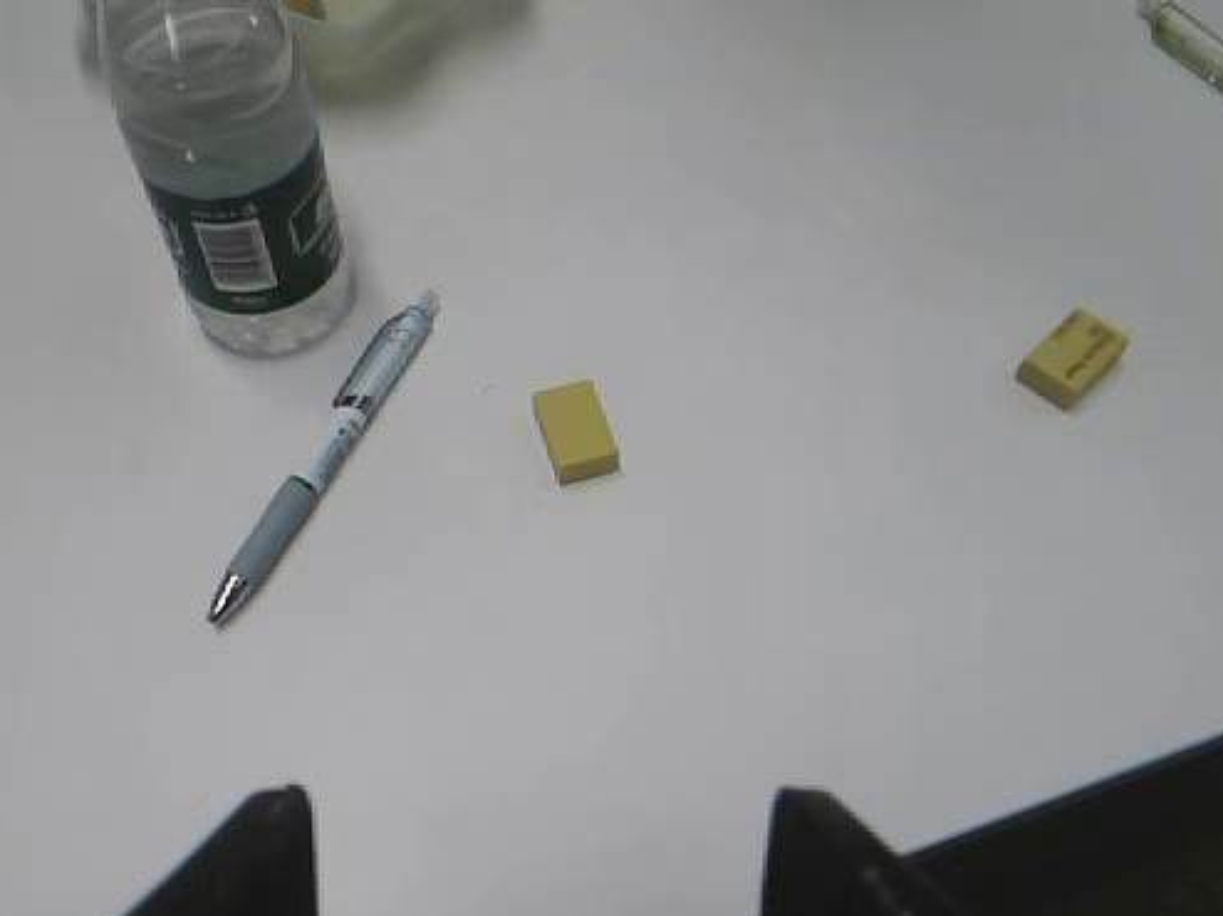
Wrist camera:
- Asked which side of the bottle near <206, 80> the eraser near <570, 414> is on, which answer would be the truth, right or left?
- Right.
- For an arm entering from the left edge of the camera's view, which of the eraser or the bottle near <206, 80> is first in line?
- The bottle.
